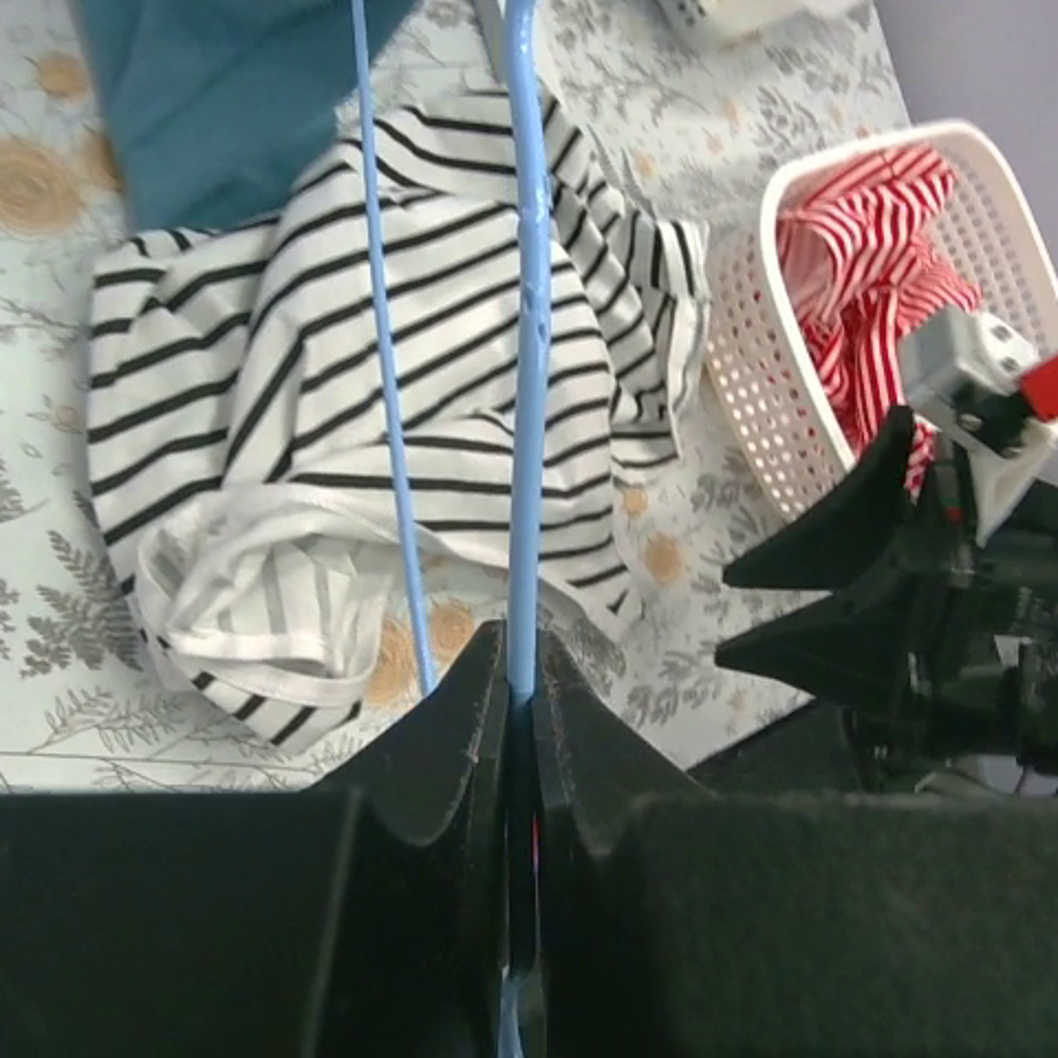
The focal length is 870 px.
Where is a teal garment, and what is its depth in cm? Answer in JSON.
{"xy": [219, 89], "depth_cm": 34.7}
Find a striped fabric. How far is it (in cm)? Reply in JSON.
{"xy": [239, 450], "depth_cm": 32.5}
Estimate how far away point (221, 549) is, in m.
0.287
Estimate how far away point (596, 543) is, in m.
0.439
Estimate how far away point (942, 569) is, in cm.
30.9
